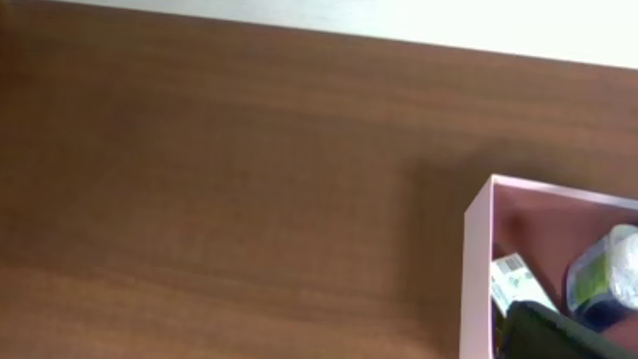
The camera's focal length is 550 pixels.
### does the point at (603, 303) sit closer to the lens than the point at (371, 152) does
yep

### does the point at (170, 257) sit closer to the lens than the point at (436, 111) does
yep

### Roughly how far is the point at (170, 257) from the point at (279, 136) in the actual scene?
Straight line: 0.208 m.

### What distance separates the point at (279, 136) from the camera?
0.715 m.

